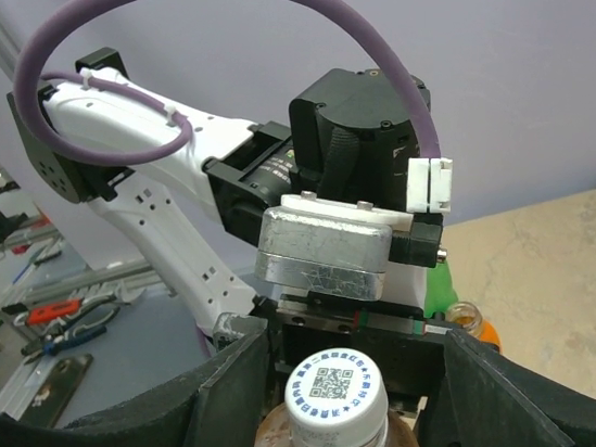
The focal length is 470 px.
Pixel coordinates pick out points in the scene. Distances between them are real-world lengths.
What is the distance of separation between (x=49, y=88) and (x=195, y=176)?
16.8 centimetres

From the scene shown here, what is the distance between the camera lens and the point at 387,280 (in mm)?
182

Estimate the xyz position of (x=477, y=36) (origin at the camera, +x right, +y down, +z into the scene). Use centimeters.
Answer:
(24.5, -25.8, 61.8)

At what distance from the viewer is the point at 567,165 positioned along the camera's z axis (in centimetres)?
70.3

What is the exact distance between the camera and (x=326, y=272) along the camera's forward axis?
148 millimetres

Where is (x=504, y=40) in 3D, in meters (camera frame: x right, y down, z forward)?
(0.284, -0.253, 0.616)

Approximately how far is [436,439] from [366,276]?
0.299 feet

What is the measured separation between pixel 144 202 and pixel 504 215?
0.541m

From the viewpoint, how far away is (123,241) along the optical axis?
3.483ft

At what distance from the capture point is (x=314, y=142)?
24.5cm

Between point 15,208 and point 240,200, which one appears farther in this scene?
point 15,208

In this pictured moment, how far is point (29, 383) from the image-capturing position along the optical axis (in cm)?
87.7

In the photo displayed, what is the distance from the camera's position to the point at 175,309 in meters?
0.886

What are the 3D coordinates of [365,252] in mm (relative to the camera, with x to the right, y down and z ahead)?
(21, 9, 144)

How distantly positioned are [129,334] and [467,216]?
63.1cm

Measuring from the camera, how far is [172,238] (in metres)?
0.506

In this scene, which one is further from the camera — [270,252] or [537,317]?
[537,317]

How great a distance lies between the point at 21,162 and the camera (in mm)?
913

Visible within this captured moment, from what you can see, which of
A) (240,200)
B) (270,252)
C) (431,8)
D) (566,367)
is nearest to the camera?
(270,252)

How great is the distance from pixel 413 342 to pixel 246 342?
0.278ft

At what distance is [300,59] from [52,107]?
0.369 metres

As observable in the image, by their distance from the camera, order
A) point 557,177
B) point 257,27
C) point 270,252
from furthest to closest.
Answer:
point 557,177
point 257,27
point 270,252

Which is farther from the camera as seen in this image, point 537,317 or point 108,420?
point 537,317
